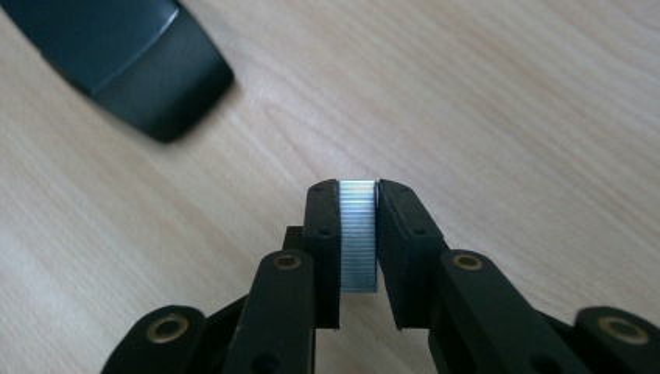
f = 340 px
In camera coordinates, the spot at [195, 161] has a depth of 0.129 meters.
The spot at [290, 63] sits 0.135 meters from the camera.
From where the picture was taken, the spot at [461, 66] is about 0.134 meters away.
The z-distance from the camera to the spot at [36, 22] is 0.122 meters.
Measured point to point, the spot at [290, 63] and the spot at [435, 137] are 0.064 meters apart.
The spot at [195, 161] and the spot at [36, 22] are 0.074 meters apart.
In camera coordinates, the spot at [117, 278] has a depth of 0.122 meters.
The spot at [435, 137] is at a depth of 0.129 meters.
